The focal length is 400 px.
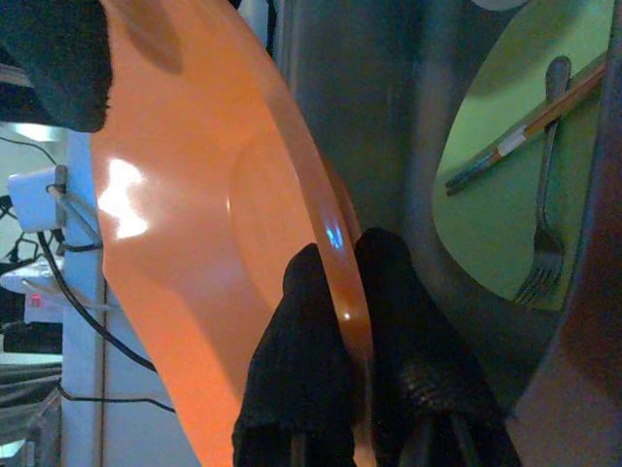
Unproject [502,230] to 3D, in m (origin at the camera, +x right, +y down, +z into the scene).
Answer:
(0.159, -0.006, 0.328)

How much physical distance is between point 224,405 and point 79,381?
0.343 meters

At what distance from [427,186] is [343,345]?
0.394 m

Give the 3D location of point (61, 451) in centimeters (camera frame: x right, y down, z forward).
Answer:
(-29.2, 24.8, 44.8)

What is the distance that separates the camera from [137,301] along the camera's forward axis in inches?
8.98

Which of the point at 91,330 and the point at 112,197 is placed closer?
the point at 112,197

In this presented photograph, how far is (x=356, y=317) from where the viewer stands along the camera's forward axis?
6.5 cm

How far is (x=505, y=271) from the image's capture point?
0.323 metres

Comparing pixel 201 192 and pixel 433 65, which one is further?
pixel 433 65

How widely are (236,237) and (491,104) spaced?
265mm

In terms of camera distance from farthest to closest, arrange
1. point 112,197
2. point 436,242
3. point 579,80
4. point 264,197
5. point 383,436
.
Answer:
point 436,242 → point 579,80 → point 112,197 → point 264,197 → point 383,436

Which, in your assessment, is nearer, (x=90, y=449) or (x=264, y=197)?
(x=264, y=197)

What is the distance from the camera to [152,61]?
5.88 inches

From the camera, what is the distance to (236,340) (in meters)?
0.211

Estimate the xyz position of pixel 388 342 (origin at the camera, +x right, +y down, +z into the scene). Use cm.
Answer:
(1.2, 1.7, 6.1)

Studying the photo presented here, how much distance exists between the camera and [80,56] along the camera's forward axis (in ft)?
0.331

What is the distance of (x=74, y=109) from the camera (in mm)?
113

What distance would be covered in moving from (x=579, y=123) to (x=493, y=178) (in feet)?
0.287

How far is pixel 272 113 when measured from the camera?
0.214 feet

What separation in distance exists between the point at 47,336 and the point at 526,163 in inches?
22.81

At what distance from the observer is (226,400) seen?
0.664 ft

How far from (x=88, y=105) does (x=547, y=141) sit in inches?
11.50

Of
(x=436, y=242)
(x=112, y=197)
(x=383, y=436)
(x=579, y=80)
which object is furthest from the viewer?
(x=436, y=242)
